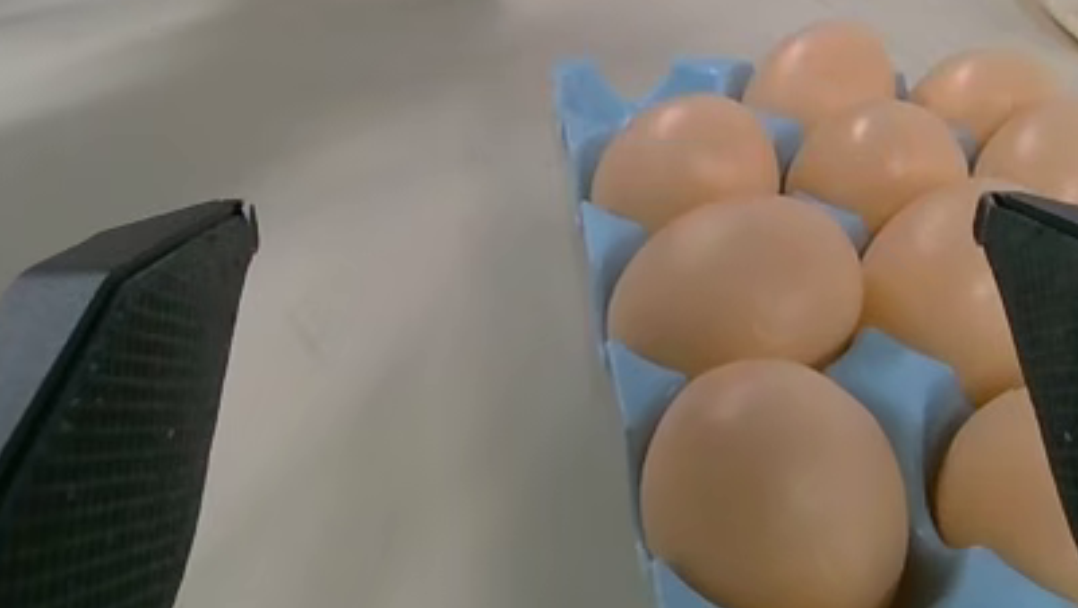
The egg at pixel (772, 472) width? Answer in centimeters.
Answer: 4.3 centimetres
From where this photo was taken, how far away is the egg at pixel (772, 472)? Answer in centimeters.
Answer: 16.1 centimetres
